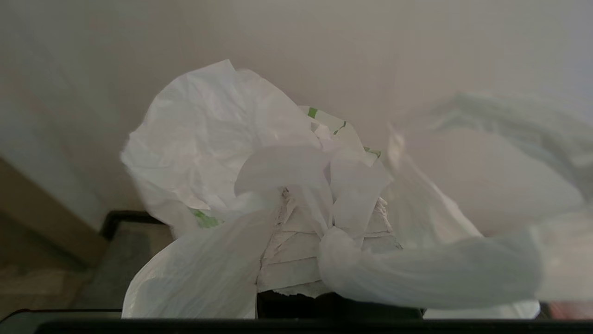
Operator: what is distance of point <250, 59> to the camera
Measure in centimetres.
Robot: About 41.0 centimetres.
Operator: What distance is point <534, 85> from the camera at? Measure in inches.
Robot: Close to 15.7 inches.
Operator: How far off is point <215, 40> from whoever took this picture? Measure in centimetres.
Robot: The camera is 39.3 centimetres from point <215, 40>.
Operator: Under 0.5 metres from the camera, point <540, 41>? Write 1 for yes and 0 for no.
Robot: 1
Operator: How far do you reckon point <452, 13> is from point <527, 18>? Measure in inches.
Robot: Looks like 3.3 inches.
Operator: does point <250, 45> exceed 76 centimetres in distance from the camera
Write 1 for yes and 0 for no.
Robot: 0
